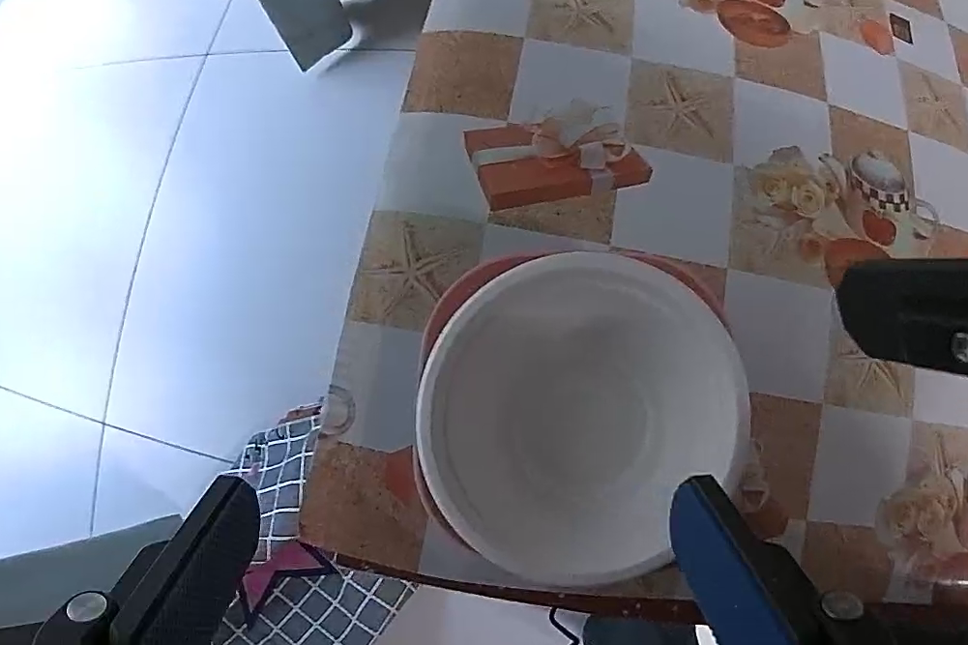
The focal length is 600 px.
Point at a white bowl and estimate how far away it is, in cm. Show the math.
Position in the image: (580, 430)
Edge pixels: (467, 545), (692, 290)
Size in pixels = sqrt((692 - 467)**2 + (545 - 290)**2) = 340 px
Physical size ~ 13.7 cm
Distance = focal length * physical size / size in pixels = 600 * 13.7 / 340 = 24.2 cm
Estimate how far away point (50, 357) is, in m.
0.950
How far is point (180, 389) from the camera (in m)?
0.910
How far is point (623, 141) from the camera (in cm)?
31.1
